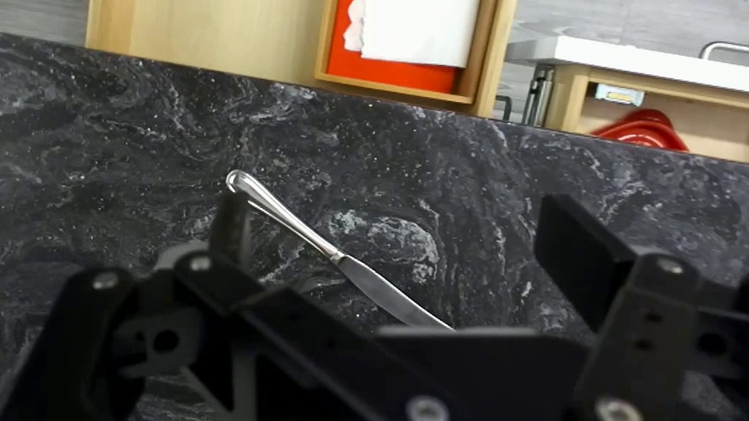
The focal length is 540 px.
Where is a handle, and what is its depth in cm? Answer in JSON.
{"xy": [280, 211], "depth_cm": 43.1}
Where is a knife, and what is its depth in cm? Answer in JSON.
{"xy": [370, 282], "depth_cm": 43.7}
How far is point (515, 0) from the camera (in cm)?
47.8
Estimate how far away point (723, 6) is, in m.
1.213
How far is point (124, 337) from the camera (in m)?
0.096
